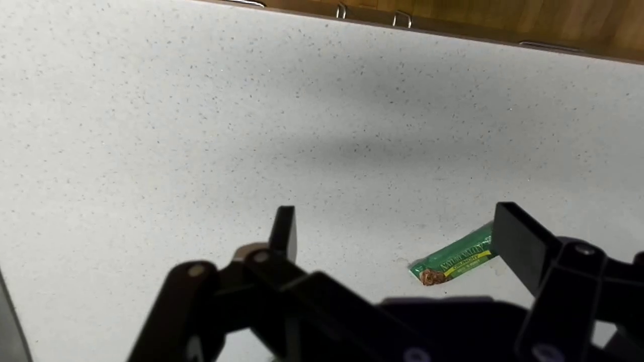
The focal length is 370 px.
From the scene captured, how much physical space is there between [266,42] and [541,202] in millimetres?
393

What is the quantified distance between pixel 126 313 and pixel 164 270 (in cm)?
10.5

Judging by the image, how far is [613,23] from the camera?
1.191 meters

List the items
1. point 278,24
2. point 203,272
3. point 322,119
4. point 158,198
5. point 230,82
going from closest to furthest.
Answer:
point 203,272, point 278,24, point 230,82, point 322,119, point 158,198

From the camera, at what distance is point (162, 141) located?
403 millimetres

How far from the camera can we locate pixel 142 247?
471 mm

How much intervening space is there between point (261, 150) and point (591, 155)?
0.396 m

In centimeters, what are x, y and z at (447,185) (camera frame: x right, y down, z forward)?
(15.0, 1.0, 45.3)

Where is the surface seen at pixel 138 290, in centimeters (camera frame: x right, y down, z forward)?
(-25.8, 15.7, 50.6)

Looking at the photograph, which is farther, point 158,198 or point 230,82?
point 158,198

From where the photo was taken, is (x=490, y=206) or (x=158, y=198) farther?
(x=490, y=206)

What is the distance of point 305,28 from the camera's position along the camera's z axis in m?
0.355

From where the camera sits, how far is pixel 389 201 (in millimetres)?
459

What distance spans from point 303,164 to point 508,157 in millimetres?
245

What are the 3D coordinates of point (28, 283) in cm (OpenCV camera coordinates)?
(-39.3, 14.1, 48.7)

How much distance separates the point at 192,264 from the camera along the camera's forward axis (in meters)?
0.110

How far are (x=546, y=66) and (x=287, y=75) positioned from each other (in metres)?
0.273

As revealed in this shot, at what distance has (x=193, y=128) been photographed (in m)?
0.398

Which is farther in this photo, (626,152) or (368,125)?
(626,152)

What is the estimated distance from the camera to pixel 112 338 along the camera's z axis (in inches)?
21.59

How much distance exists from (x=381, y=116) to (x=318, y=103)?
0.071 metres

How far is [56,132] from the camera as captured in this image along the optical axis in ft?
1.282

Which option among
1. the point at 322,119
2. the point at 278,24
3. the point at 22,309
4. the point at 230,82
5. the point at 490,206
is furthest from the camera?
the point at 22,309
